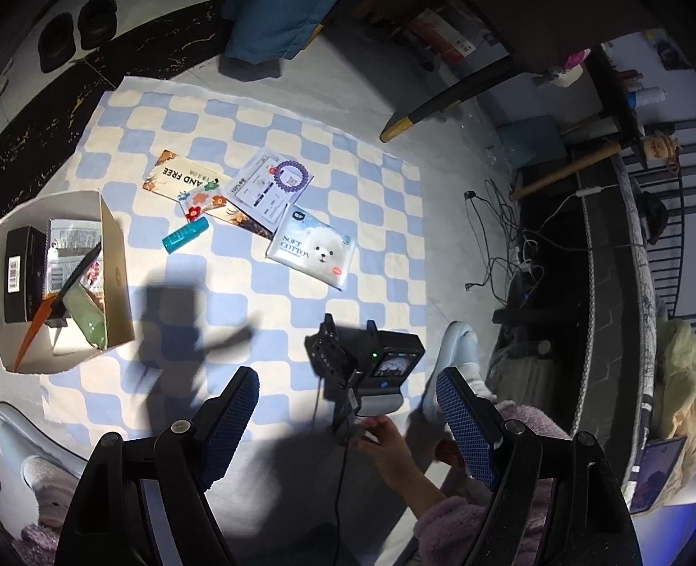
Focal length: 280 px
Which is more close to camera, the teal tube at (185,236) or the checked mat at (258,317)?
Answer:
Going with the teal tube.
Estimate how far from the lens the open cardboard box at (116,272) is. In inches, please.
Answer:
Somewhere near 9.2 in.
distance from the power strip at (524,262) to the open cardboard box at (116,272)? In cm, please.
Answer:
108.1 cm or so.
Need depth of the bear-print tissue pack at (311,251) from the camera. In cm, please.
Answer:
43.7 cm from the camera.
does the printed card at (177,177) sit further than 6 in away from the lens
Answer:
yes
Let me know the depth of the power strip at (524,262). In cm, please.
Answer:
About 86.3 cm.
